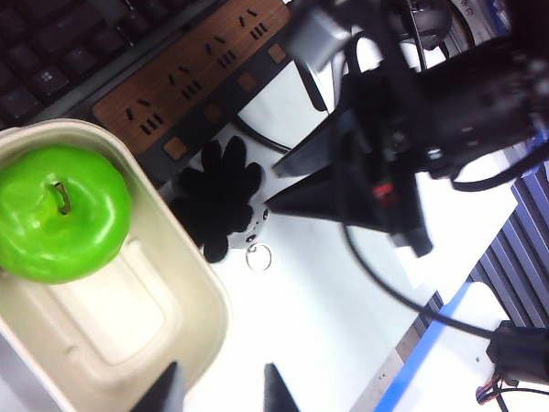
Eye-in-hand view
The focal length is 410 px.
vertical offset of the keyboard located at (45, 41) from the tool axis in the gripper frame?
up: 4.1 cm

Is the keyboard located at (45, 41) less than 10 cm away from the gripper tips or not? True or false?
false

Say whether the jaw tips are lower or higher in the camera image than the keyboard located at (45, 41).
lower

